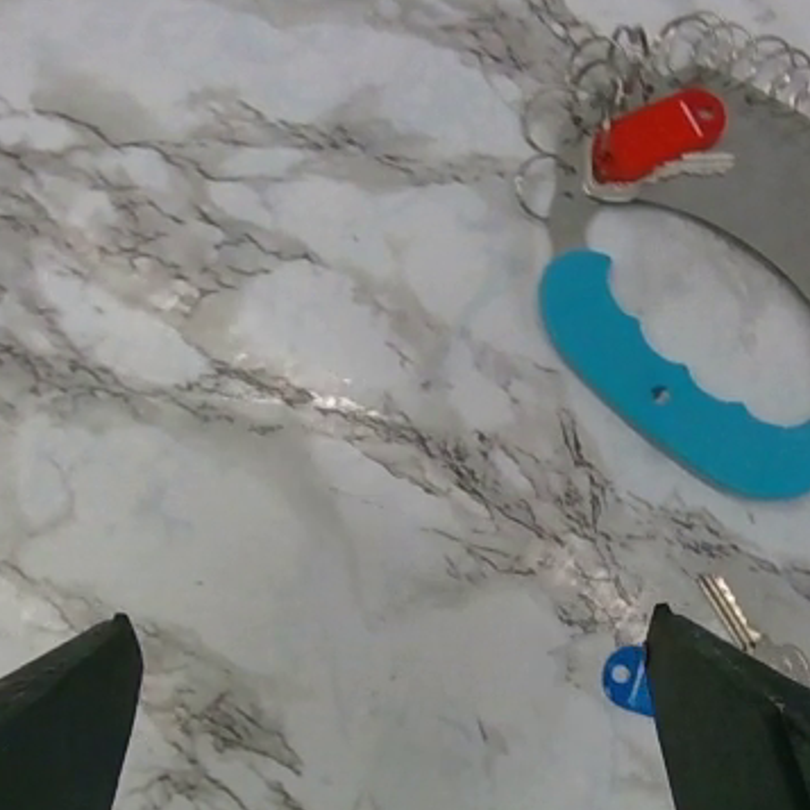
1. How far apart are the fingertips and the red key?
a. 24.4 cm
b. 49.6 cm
a.
